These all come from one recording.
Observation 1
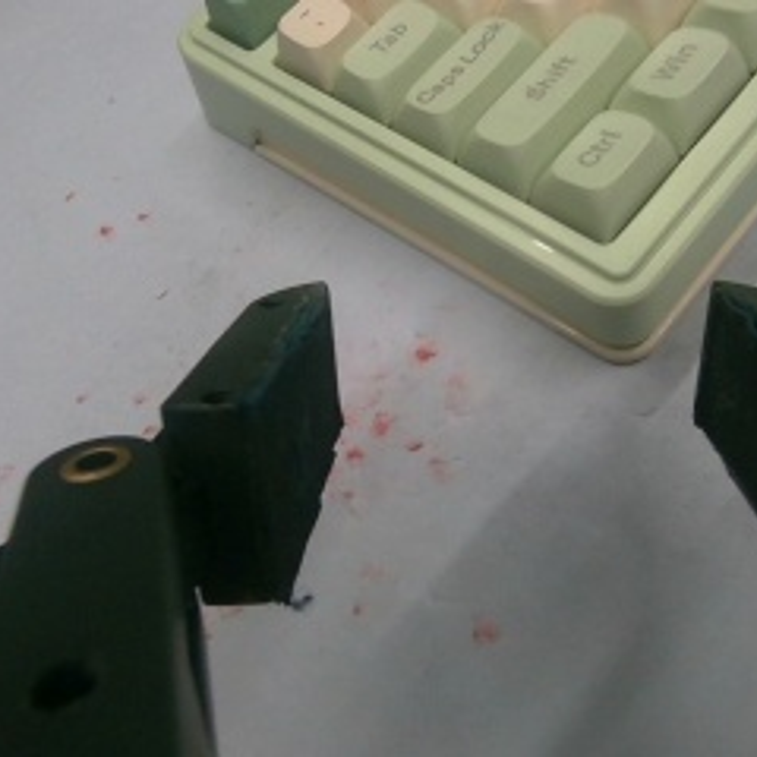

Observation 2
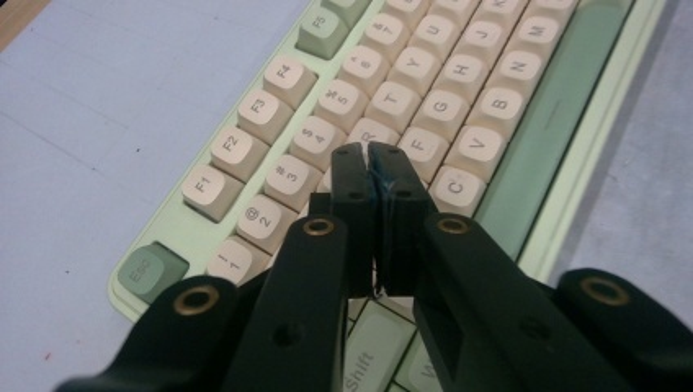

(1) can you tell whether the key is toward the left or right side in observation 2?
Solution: left
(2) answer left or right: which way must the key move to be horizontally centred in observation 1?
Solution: left
